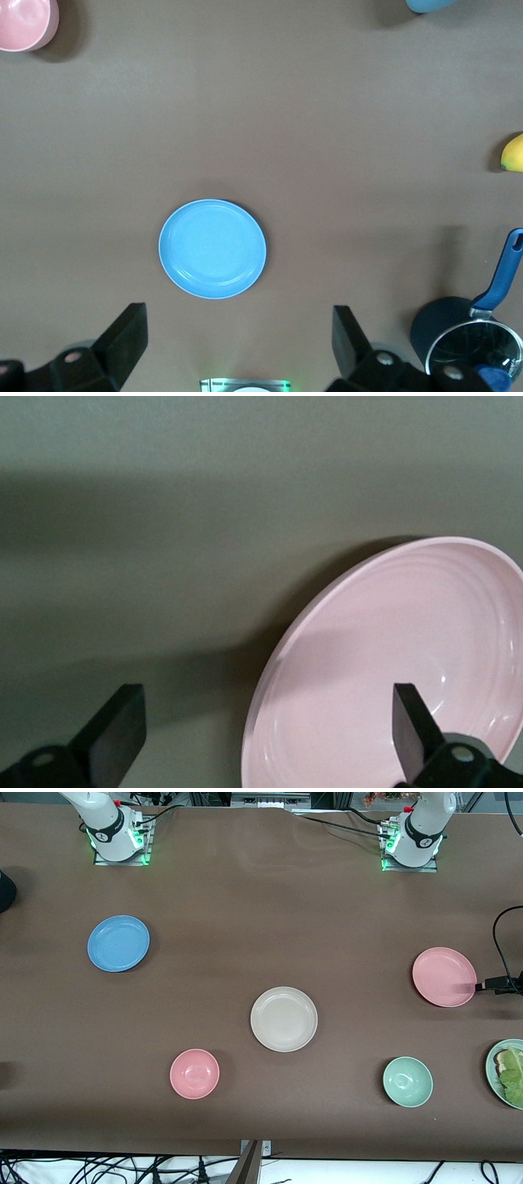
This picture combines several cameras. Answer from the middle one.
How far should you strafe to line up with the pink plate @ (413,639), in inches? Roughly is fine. Right: 3 in
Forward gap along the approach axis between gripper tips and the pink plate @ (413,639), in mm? 78 mm
